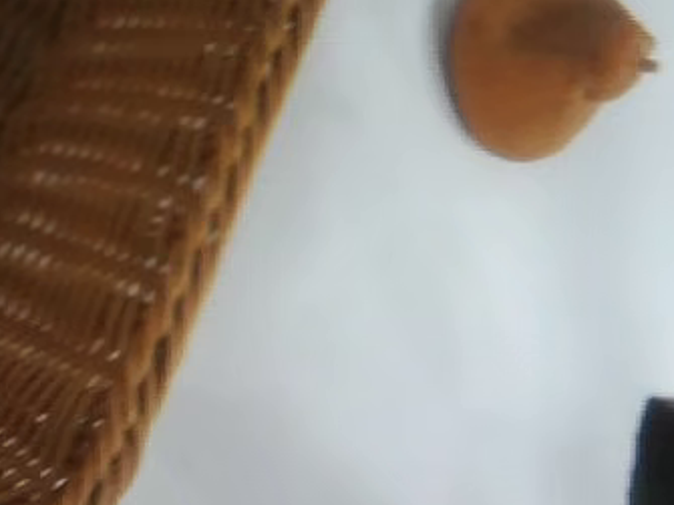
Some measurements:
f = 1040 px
estimated 3D distance, the point at (469, 55) to the point at (61, 53) - 0.199 metres
estimated 3D distance, the point at (552, 365) to the point at (628, 459) - 0.096 metres
estimated 3D distance, the point at (512, 172) to the point at (375, 330) - 0.109 metres
the point at (552, 365) depth (from camera) - 0.519 metres
estimated depth of the point at (469, 55) - 0.445 metres
